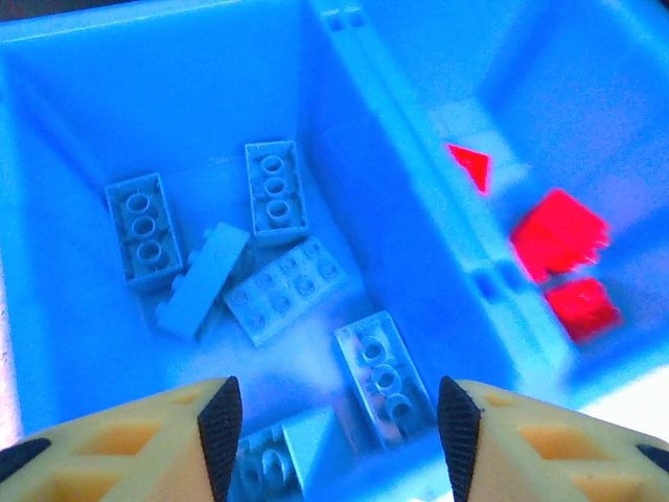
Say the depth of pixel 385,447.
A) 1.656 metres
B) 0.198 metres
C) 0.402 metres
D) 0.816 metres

B) 0.198 metres

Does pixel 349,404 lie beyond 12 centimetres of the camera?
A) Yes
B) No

A) Yes

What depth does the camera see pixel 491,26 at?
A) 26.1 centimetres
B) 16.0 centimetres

A) 26.1 centimetres

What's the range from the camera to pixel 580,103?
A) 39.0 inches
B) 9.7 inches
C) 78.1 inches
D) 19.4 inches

B) 9.7 inches

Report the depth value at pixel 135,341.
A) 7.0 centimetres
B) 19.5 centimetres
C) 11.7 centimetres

B) 19.5 centimetres

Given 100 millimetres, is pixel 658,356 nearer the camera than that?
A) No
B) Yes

A) No

